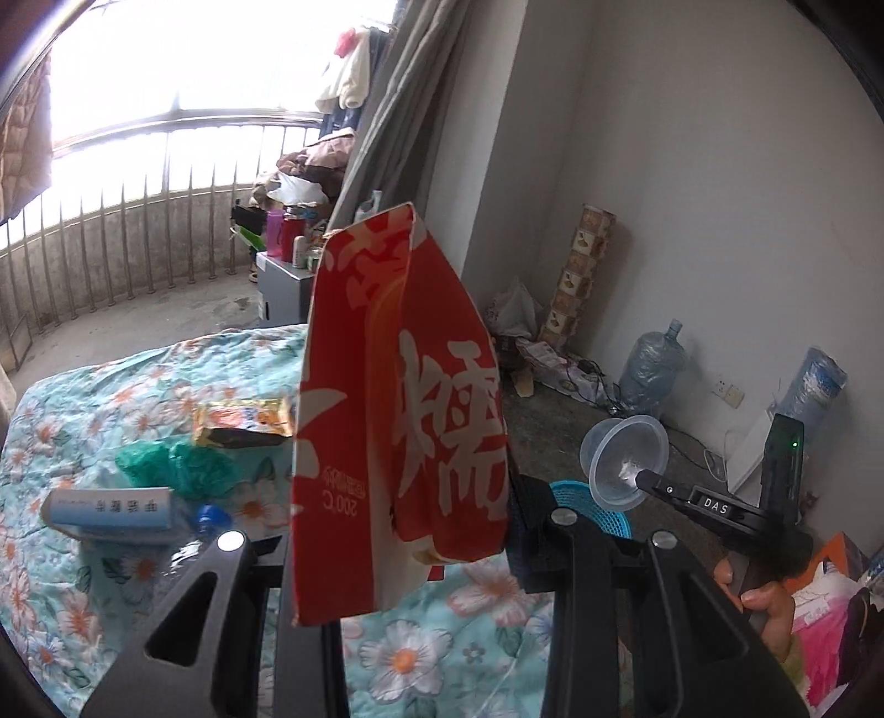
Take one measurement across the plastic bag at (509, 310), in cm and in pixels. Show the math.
Actual span ≈ 27.7 cm
Endpoints: (495, 296), (535, 336)
Span in pixels = √((535 − 495)² + (336 − 296)²) = 57 px
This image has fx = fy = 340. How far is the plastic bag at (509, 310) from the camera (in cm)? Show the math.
Distance from the camera = focal length × actual span / span in pixels = 340 × 27.7 / 57 = 165.2 cm
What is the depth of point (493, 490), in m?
0.087
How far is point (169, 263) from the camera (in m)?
1.547
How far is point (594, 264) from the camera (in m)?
1.370
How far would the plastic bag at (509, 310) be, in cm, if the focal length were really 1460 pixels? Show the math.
Distance from the camera = focal length × actual span / span in pixels = 1460 × 27.7 / 57 = 709.5 cm
